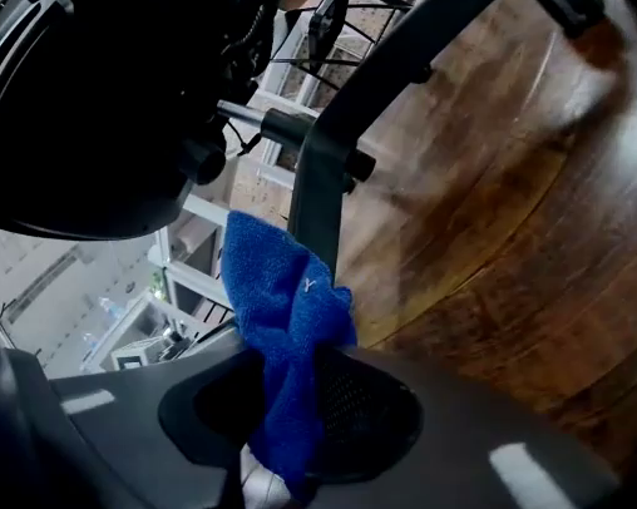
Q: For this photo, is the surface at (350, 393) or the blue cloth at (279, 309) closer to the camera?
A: surface at (350, 393)
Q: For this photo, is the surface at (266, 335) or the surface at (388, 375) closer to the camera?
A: surface at (388, 375)
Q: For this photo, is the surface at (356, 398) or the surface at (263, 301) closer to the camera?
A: surface at (356, 398)
